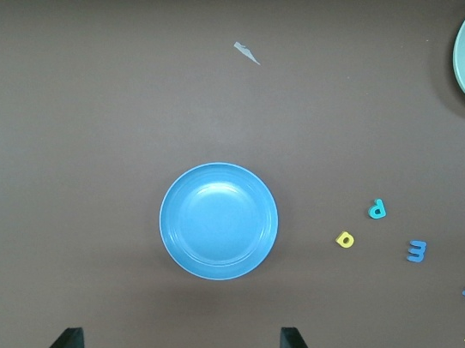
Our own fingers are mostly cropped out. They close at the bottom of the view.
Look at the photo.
* **forward reach from the jaw tips to the blue plate near 217,213 (metres):** 0.411
* **offset from gripper axis to the blue plate near 217,213 (metres; positive means right and up):** [0.032, 0.019]
